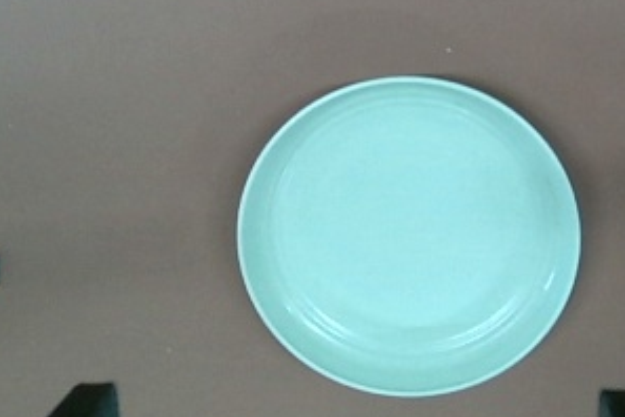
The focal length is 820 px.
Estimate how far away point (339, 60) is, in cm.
47.1
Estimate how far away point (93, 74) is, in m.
0.48
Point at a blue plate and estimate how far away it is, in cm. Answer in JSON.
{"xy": [407, 222], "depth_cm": 49.1}
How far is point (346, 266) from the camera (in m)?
0.50
